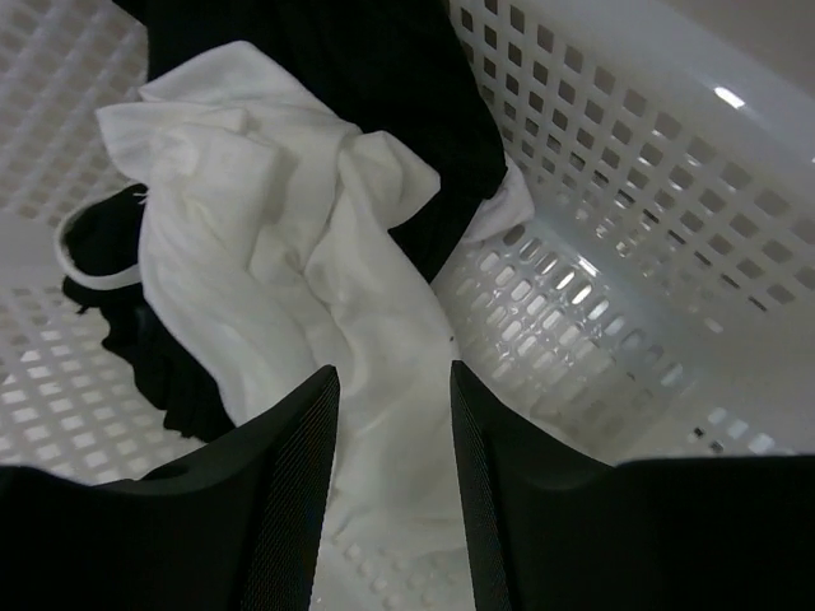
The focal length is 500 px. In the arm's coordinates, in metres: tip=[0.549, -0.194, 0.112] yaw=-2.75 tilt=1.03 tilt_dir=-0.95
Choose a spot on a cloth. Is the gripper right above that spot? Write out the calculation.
Cloth: pixel (97, 238)
Where the gripper would land: (427, 373)
Gap right in the image ≈ -0.121 m
Gap up in the image ≈ 0.053 m
Image right, in the arm's axes = (cos(yaw), sin(yaw)) = (cos(-2.75), sin(-2.75)) = (-0.924, -0.382)
Image up, in the arm's axes = (-sin(yaw), cos(yaw)) = (0.382, -0.924)
Move = gap right × image right + gap up × image up = -0.121 × (-0.924, -0.382) + 0.053 × (0.382, -0.924) = (0.132, -0.003) m
Goal = tip + move = (0.549, -0.194) + (0.132, -0.003) = (0.681, -0.197) m
Distance to move = √(0.132² + (-0.003)²) = 0.132 m
Lined up (within 0.02 m)? 0.132 ≥ 0.02, so no
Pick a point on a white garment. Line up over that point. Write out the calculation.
White garment: pixel (275, 274)
Where the gripper would land: (427, 373)
Gap right in the image ≈ -0.040 m
Gap up in the image ≈ 0.033 m
Image right, in the arm's axes = (cos(yaw), sin(yaw)) = (cos(-2.75), sin(-2.75)) = (-0.924, -0.382)
Image up, in the arm's axes = (-sin(yaw), cos(yaw)) = (0.382, -0.924)
Move = gap right × image right + gap up × image up = -0.040 × (-0.924, -0.382) + 0.033 × (0.382, -0.924) = (0.050, -0.015) m
Goal = tip + move = (0.549, -0.194) + (0.050, -0.015) = (0.599, -0.209) m
Distance to move = √(0.050² + (-0.015)²) = 0.052 m
Lined up before moving (within 0.02 m)? 0.052 ≥ 0.02, so no
